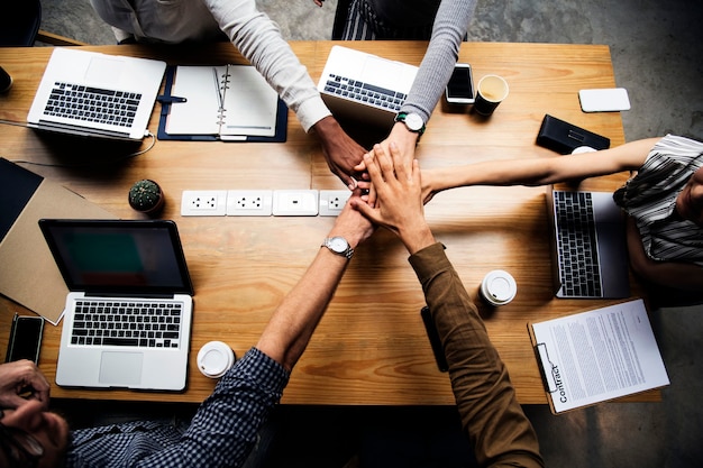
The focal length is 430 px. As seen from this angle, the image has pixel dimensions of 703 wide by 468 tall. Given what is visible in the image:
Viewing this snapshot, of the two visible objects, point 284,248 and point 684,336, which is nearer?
point 284,248

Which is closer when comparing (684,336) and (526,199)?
(526,199)

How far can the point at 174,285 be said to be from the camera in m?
1.21

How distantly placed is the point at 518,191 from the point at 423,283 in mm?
491

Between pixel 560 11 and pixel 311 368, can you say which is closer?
pixel 311 368

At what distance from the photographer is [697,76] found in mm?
2479

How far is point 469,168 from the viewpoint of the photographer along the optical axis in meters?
1.29

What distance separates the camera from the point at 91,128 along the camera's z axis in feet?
4.30

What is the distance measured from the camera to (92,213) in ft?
4.33

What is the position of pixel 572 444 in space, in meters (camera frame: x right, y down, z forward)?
(0.99, 0.95, 1.93)

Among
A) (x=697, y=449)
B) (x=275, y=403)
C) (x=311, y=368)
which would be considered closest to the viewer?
(x=275, y=403)

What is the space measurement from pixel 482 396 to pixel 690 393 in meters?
1.65

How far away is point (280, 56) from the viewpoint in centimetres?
132

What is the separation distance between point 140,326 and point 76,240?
0.93 feet

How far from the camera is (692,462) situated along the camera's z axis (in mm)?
1923

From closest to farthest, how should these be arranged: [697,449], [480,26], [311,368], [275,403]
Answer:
[275,403] < [311,368] < [697,449] < [480,26]

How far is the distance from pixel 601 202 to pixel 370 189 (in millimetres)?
691

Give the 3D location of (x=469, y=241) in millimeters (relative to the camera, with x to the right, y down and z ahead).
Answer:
(360, 24, 1313)

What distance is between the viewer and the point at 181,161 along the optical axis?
1382 mm

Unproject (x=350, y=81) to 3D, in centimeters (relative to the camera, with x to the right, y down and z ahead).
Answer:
(0, -46, 130)

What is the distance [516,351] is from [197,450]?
865mm

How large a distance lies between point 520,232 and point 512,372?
1.35 feet

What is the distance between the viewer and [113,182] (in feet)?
4.50
